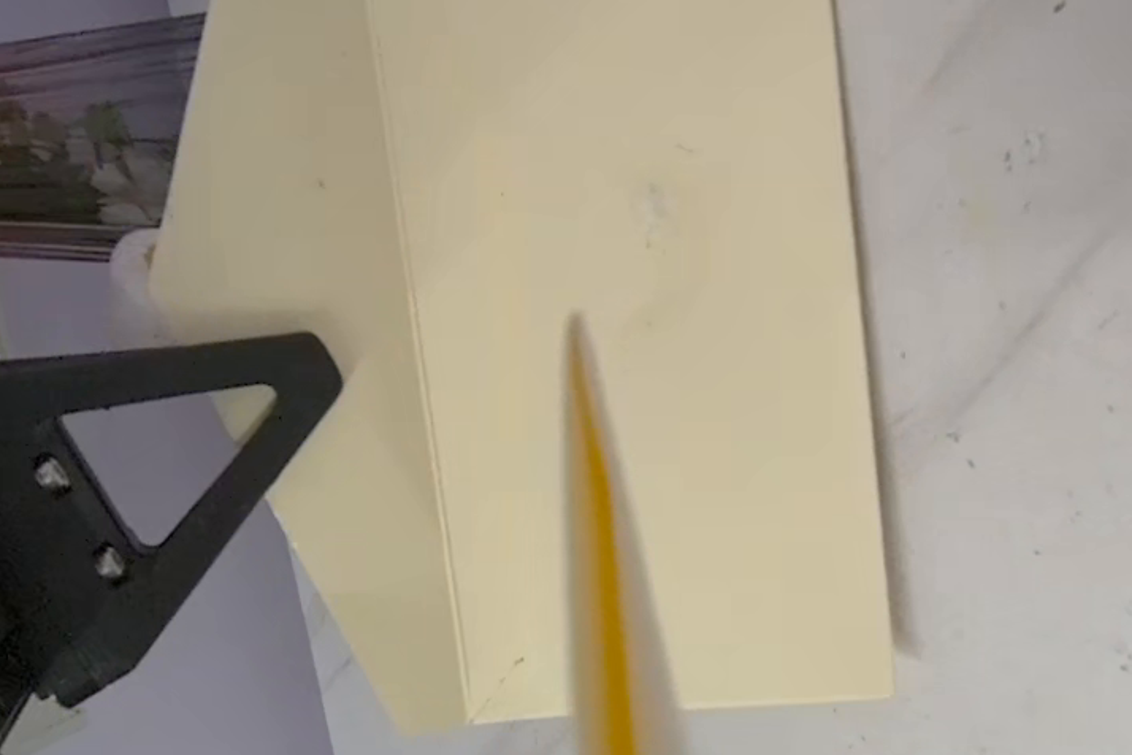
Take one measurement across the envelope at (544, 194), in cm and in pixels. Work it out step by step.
Actual span ≈ 15.8 cm
Endpoints: (157, 232), (851, 164)
Span in the image = √((851 − 157)² + (232 − 164)²) = 697 px
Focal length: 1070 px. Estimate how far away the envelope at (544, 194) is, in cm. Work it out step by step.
Distance from the camera = focal length × actual span / span in the image = 1070 × 15.8 / 697 = 24.3 cm
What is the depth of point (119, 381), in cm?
22.6
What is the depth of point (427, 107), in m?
0.263
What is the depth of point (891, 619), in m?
0.265
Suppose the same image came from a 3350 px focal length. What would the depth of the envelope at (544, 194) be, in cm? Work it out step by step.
Distance from the camera = focal length × actual span / span in the image = 3350 × 15.8 / 697 = 75.9 cm
